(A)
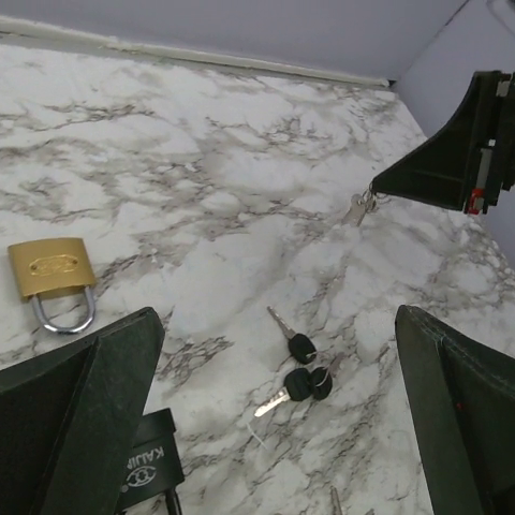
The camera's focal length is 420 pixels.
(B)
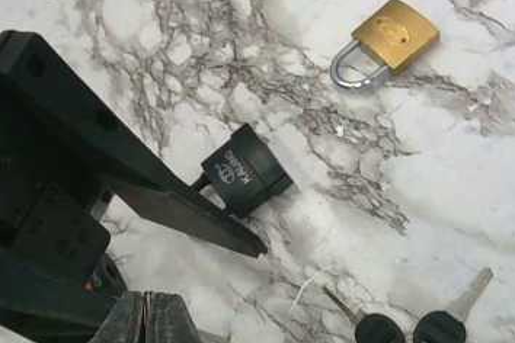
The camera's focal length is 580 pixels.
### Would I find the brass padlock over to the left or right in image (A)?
left

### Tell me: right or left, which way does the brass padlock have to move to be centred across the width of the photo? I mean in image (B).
left

